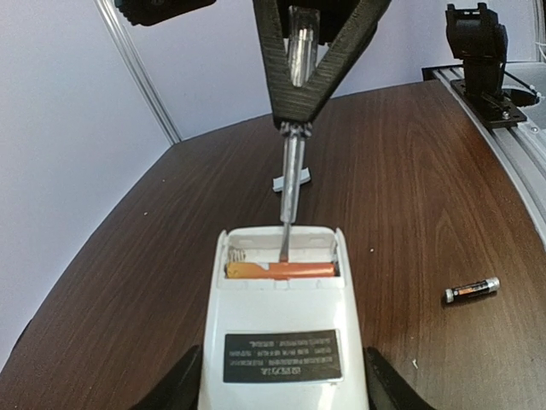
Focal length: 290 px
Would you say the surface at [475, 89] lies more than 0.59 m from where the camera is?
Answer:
No
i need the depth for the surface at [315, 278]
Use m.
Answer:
0.105 m
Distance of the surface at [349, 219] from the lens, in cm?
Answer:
28.0 cm
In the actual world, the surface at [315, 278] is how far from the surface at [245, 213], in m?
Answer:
0.258 m
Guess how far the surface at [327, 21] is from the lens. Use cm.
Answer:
11.3 cm
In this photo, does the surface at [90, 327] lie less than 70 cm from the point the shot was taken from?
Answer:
Yes
